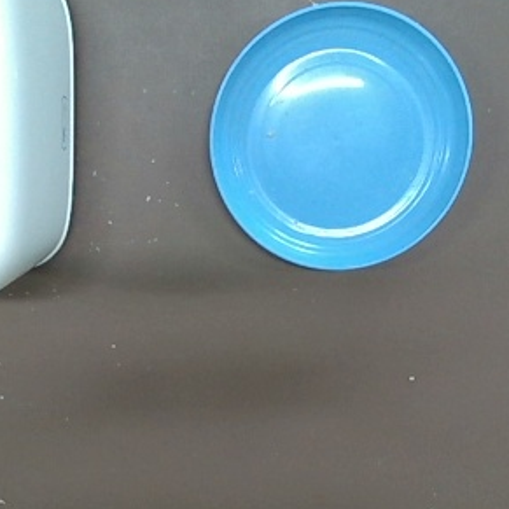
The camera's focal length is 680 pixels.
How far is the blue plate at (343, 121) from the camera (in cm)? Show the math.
Actual size ≈ 19.5 cm
Edges: (341, 4), (341, 268)
Size in pixels = 268 − 4 = 264 px
Depth = focal length × actual size / size in pixels = 680 × 19.5 / 264 = 50.2 cm
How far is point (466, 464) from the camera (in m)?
0.601
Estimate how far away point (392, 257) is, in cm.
55.6
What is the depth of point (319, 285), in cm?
56.1
